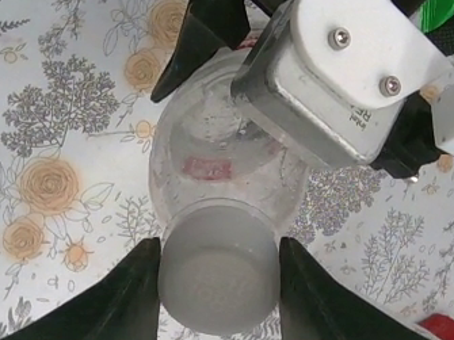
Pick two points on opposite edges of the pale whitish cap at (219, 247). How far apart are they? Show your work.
True size ≈ 3.4 cm
Opposite edges: (219, 199), (219, 335)
Apparent size = 335 - 199 = 136 px
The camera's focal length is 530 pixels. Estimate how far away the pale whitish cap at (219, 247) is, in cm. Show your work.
Distance from the camera = focal length · true size / apparent size = 530 · 3.4 / 136 = 13.2 cm
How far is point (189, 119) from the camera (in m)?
0.178
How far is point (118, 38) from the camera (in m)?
0.377
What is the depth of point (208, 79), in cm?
18.6
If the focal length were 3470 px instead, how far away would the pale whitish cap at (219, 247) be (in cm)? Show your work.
Distance from the camera = focal length · true size / apparent size = 3470 · 3.4 / 136 = 86.8 cm
